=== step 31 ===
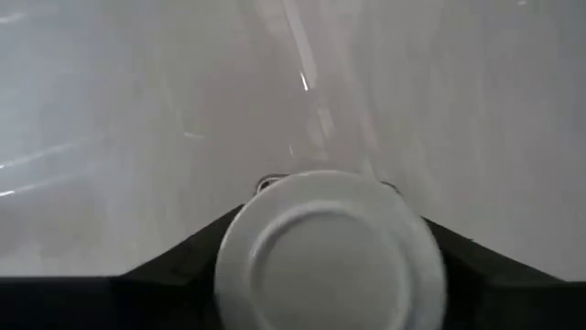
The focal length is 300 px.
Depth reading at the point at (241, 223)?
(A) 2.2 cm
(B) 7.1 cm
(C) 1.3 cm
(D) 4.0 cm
(B) 7.1 cm

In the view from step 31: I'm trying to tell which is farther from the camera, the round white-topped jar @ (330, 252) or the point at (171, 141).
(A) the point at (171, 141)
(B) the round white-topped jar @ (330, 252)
(A) the point at (171, 141)

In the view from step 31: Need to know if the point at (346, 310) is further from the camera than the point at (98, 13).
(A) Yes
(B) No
(B) No

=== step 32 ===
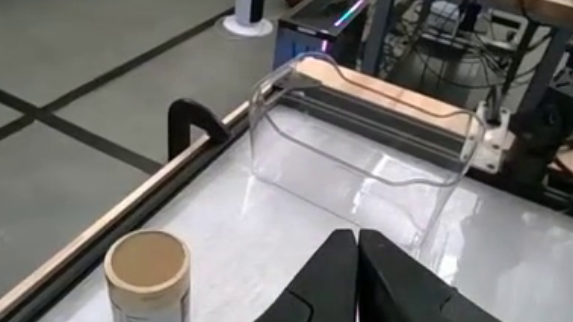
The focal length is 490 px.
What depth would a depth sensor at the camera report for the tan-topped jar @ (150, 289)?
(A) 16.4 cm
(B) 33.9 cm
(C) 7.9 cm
(B) 33.9 cm

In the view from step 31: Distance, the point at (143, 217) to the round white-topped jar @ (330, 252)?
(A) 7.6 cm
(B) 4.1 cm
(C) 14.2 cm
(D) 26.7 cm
(C) 14.2 cm

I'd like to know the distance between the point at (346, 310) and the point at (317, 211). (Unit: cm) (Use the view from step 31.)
2.4 cm

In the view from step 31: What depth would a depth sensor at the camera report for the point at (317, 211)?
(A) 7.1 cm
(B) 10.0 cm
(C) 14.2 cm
(A) 7.1 cm

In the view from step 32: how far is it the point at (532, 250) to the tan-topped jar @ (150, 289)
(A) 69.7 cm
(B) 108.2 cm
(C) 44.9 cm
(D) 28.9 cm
(C) 44.9 cm

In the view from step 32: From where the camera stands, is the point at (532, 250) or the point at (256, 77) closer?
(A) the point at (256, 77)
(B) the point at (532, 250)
(B) the point at (532, 250)

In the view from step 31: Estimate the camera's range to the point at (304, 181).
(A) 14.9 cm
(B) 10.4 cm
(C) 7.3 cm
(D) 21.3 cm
(C) 7.3 cm

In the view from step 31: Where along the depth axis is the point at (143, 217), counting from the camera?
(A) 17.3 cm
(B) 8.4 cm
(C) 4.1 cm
(A) 17.3 cm

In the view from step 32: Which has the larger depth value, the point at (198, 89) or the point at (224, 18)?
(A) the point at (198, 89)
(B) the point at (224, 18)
(B) the point at (224, 18)

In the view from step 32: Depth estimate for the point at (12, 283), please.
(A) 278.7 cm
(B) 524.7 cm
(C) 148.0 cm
(C) 148.0 cm

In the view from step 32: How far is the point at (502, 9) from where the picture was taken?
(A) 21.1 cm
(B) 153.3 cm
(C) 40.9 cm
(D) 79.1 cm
(B) 153.3 cm

